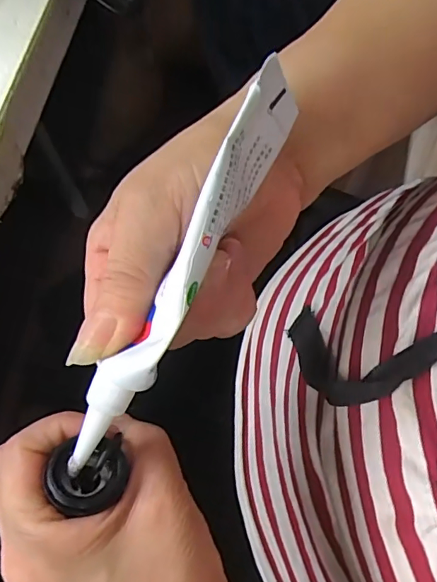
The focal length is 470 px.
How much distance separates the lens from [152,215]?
0.158 m

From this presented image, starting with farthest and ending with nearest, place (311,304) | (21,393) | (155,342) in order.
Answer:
1. (21,393)
2. (311,304)
3. (155,342)

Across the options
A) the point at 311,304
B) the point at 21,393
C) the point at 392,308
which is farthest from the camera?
the point at 21,393

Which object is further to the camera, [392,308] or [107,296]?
[392,308]

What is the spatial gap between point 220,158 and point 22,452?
0.123 meters

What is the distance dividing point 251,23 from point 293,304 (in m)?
0.383

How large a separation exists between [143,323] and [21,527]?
0.259 feet

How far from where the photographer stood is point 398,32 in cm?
22.6

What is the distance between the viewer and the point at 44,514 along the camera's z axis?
0.515 feet

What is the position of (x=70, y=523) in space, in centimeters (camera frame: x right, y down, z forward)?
(-5.0, 7.8, 15.7)

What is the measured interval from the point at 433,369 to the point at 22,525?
174 mm

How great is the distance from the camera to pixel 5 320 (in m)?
0.856

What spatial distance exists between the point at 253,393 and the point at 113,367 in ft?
0.612

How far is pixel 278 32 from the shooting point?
0.554 metres

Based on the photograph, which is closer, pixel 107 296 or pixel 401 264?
pixel 107 296

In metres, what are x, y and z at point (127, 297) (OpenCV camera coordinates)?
(-0.030, 0.002, 0.156)

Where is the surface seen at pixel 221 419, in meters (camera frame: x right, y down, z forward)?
(0.003, 0.114, 0.418)

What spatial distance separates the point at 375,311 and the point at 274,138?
11.6 centimetres

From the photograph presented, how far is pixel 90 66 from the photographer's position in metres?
0.631

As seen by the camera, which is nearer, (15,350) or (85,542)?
(85,542)

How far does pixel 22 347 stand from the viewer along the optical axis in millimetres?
871

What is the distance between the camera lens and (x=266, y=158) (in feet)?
0.532

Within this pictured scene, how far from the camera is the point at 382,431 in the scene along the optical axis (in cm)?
21.4
